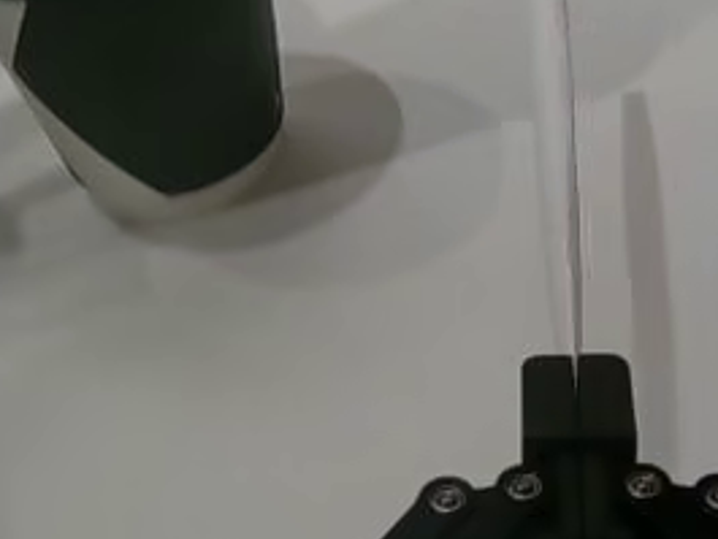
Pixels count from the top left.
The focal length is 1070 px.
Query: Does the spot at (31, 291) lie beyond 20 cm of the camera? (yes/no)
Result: Yes
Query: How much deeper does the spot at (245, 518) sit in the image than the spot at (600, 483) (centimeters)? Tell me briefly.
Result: 9.1 cm more distance.
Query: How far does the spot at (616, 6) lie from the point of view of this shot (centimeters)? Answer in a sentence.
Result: The spot at (616, 6) sits about 34.8 cm away.
